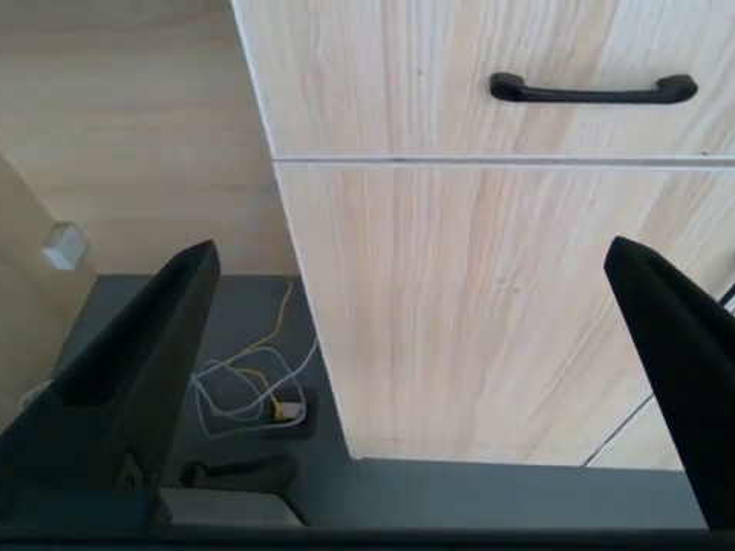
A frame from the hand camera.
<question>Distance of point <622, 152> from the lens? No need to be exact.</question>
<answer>roughly 15 inches</answer>
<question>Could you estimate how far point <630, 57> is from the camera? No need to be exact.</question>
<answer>roughly 13 inches</answer>
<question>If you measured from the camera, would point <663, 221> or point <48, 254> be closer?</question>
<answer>point <663, 221></answer>
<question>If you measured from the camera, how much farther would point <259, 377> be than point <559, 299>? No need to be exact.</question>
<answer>roughly 27 inches</answer>
